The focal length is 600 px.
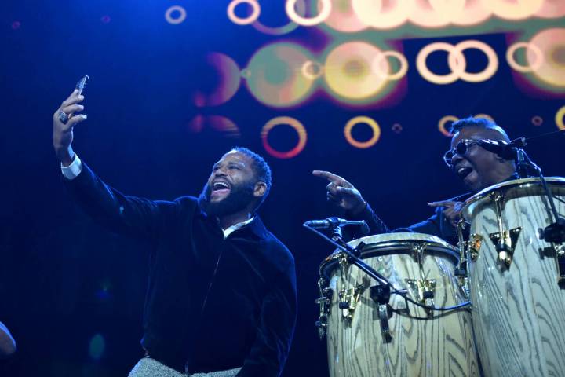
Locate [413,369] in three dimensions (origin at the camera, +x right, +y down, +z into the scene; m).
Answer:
(0.52, 0.72, 2.37)

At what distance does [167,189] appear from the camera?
4.46 metres

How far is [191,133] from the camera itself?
4.50 metres

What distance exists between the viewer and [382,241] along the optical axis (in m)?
2.63

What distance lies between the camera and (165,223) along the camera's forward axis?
11.9ft

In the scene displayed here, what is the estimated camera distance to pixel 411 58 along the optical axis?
451 cm

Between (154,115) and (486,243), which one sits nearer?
(486,243)

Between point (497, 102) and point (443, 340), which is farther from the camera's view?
point (497, 102)

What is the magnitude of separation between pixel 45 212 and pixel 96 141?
63cm

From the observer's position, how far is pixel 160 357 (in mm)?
3146

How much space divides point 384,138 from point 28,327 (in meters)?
2.82

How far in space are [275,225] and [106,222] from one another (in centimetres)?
136

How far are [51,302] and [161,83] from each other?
179 centimetres

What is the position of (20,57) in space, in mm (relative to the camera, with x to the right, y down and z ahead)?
(-1989, -990, 4508)

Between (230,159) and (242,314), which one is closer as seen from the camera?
(242,314)

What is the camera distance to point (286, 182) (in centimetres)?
445

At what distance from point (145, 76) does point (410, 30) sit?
2059mm

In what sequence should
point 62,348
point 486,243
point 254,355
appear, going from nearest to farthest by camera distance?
point 486,243 < point 254,355 < point 62,348

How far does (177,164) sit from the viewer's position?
448 cm

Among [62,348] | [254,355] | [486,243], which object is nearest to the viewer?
[486,243]

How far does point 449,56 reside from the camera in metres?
4.50

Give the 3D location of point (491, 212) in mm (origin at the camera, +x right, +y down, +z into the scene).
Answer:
(798, 91, 2270)

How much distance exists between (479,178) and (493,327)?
68.3 inches
